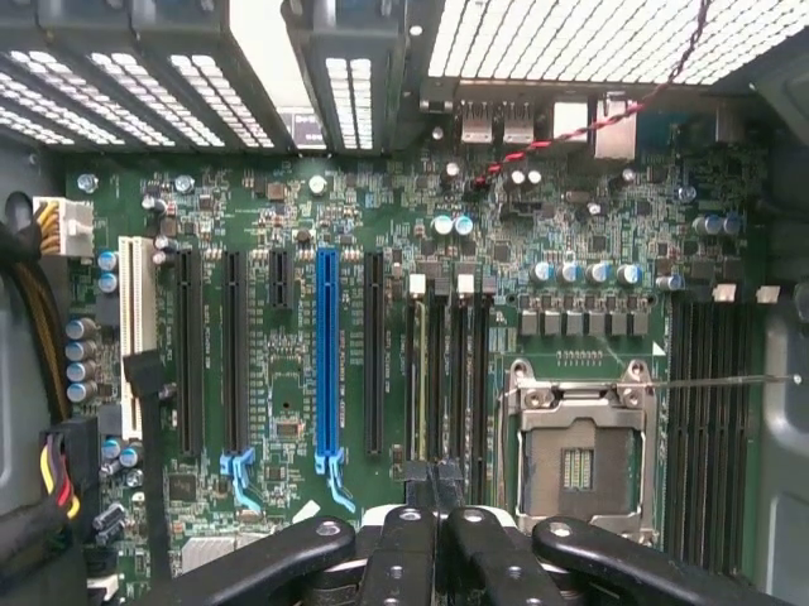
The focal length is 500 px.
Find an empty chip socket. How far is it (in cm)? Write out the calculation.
Pixel: (577, 460)
Opposite edges: (522, 449), (655, 450)
Size in pixels = sqrt((655 - 522)**2 + (450 - 449)**2) = 133 px
Actual size ~ 6.6 cm
Distance = focal length * actual size / size in pixels = 500 * 6.6 / 133 = 24.8 cm
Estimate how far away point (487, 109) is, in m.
0.210
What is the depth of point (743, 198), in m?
0.236
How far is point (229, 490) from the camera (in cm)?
22.9
